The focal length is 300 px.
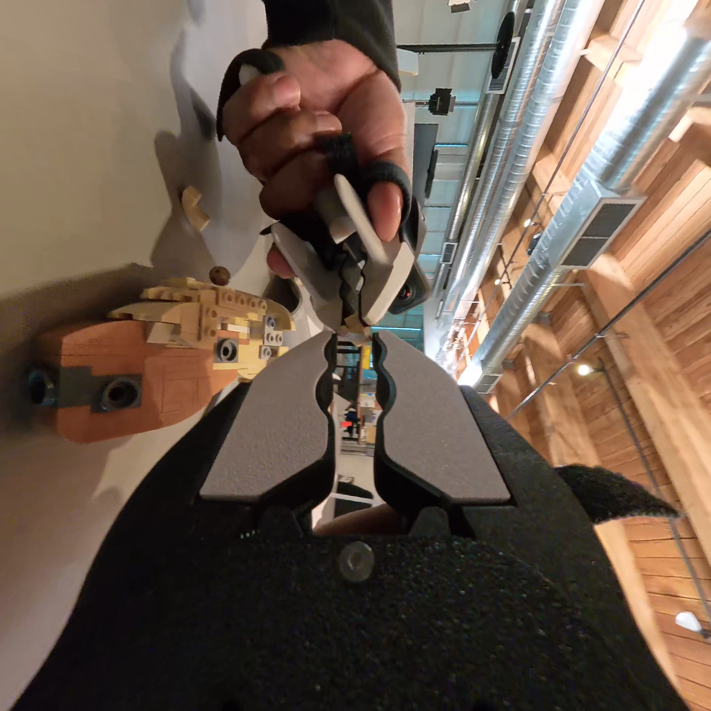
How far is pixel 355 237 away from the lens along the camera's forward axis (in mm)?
206

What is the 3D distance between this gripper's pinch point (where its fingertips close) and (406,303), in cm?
14.7

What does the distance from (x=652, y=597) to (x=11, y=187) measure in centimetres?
416.4

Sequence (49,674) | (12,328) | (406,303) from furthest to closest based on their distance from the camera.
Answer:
(406,303), (12,328), (49,674)

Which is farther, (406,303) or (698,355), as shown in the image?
(698,355)

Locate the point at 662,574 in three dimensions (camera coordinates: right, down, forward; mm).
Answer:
(2548, 1816, 2477)

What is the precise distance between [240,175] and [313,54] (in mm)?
94

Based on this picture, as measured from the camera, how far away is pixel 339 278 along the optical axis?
184 millimetres

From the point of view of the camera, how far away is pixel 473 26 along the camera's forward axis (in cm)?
481.9

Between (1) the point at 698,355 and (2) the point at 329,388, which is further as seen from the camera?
(1) the point at 698,355

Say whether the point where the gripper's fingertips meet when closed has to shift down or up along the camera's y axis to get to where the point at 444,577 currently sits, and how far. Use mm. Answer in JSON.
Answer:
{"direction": "down", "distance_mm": 45}

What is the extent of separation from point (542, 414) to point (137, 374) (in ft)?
14.486

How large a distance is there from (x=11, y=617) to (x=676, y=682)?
13.748 feet

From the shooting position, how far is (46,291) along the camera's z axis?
0.098 metres

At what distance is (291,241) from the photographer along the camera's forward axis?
6.41 inches

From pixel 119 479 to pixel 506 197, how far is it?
574.7 cm

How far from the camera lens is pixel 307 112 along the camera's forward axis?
6.06 inches

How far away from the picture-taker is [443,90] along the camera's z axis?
396.7cm

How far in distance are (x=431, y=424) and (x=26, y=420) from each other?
12.6cm

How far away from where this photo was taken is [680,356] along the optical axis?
8.029 ft

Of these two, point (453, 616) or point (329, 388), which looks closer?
point (453, 616)

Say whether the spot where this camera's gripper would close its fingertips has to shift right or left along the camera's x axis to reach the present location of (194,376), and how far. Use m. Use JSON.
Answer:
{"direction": "left", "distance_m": 0.073}

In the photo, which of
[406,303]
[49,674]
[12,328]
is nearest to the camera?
[49,674]

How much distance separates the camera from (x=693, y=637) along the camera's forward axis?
2.214m

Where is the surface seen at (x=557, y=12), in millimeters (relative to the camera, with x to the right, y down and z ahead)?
(2361, -4005, 3486)

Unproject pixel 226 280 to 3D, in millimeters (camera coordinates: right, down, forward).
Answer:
(-66, -38, 153)

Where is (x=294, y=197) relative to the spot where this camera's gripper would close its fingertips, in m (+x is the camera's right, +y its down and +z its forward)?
(-0.035, -0.081, 0.026)
